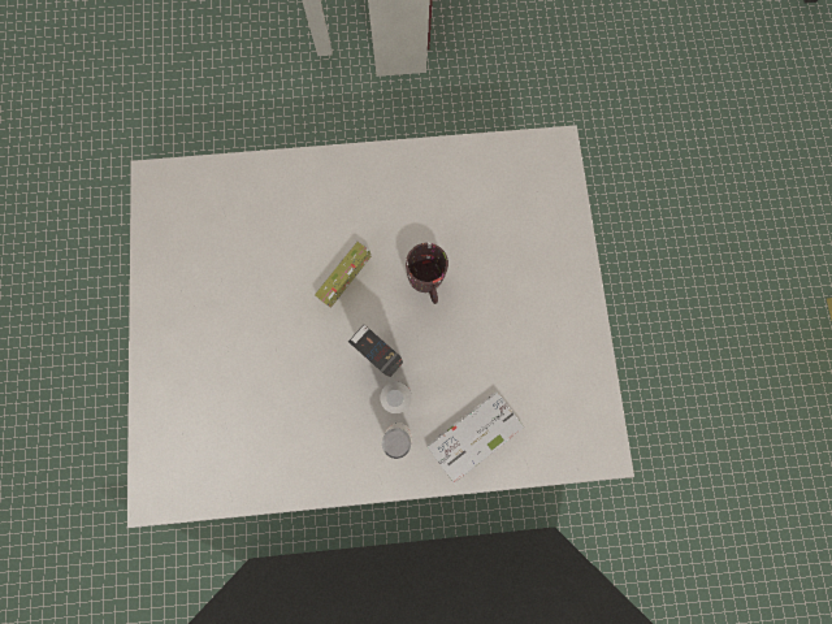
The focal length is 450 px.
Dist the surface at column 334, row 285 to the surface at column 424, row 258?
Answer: 8.0 inches
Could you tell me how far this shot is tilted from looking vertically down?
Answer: 9 degrees
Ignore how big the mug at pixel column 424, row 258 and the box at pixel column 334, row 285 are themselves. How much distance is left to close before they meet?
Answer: 3.4 inches
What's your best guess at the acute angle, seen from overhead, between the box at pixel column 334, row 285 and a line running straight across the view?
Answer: 53 degrees
